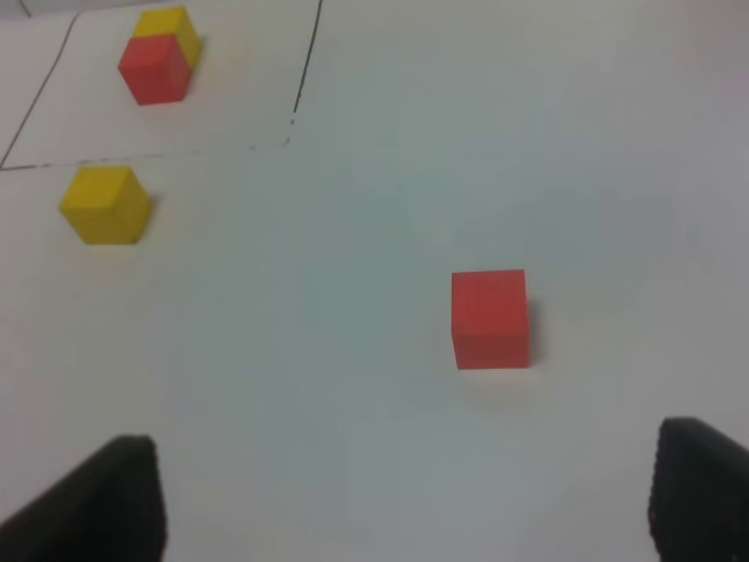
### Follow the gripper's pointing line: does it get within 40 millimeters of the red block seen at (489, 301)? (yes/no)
no

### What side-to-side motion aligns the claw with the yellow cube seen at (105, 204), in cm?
16.9 centimeters left

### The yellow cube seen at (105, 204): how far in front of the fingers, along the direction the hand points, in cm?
36.0 centimeters

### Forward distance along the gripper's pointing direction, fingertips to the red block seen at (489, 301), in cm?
24.5 centimeters

